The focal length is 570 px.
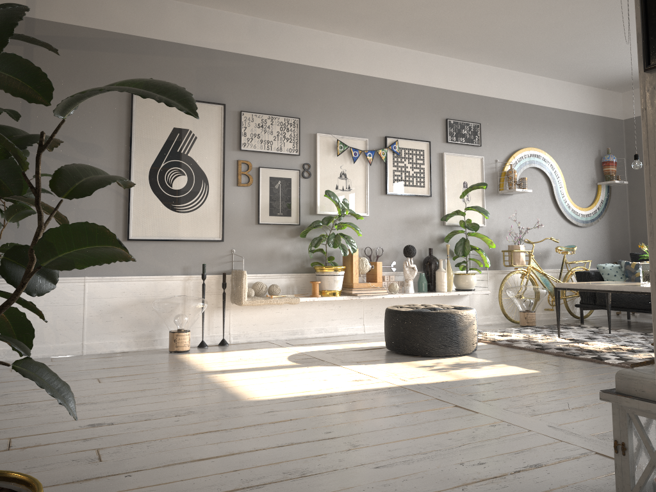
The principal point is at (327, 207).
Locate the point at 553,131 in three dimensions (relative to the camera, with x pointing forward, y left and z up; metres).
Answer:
(7.12, -2.83, 0.96)

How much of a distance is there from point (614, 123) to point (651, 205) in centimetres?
713

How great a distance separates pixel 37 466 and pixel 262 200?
3362 millimetres

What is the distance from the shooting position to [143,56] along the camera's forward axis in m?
4.82

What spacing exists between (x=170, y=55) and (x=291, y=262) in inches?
84.2

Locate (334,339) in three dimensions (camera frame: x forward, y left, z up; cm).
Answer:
(512, -6, -120)

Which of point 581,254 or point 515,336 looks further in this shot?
point 581,254

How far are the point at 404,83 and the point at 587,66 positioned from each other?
7.82 feet

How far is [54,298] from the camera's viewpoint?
4350 mm

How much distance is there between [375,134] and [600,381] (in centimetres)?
328

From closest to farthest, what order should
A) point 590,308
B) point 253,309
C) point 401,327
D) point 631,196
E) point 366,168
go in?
1. point 401,327
2. point 253,309
3. point 366,168
4. point 590,308
5. point 631,196

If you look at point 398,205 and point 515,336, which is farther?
point 398,205

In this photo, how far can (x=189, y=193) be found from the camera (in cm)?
488

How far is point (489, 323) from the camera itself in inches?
249

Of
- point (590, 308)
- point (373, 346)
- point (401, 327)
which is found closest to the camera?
point (401, 327)

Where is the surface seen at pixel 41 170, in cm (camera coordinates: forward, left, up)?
(438, 221, 28)

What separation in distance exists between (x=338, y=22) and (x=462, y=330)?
122 inches

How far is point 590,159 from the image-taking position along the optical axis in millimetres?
7402

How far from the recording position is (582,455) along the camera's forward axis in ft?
6.84

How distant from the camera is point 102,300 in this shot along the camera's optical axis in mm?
4507

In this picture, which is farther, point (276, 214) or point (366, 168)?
point (366, 168)

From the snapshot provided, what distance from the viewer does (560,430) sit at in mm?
2390

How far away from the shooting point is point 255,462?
203 cm
